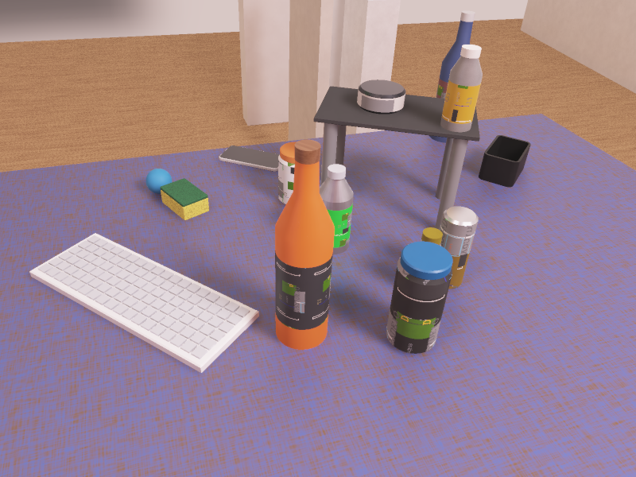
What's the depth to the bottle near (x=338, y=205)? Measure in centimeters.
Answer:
88.2 cm.
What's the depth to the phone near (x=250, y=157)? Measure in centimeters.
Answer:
120.8 cm.
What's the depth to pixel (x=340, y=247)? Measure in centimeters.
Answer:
93.7 cm.
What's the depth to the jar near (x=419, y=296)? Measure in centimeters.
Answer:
69.2 cm.
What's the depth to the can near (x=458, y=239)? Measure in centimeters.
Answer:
81.4 cm.
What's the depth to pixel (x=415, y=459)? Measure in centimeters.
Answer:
62.8 cm.
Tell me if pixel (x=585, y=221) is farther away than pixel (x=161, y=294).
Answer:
Yes.
